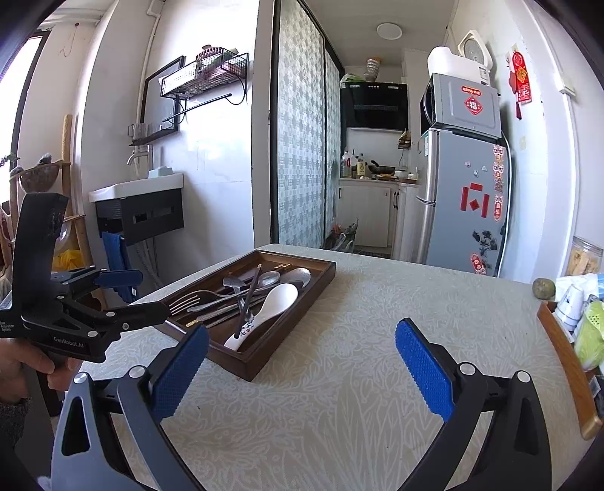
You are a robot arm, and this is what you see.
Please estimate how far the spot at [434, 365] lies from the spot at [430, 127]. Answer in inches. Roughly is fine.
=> about 39 inches
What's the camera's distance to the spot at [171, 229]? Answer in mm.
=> about 941 millimeters
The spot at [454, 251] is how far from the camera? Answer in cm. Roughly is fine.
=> about 82 centimeters
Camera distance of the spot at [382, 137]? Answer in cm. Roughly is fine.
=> about 228 centimeters
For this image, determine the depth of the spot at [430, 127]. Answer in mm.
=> about 740 millimeters
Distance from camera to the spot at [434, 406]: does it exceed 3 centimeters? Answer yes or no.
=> yes
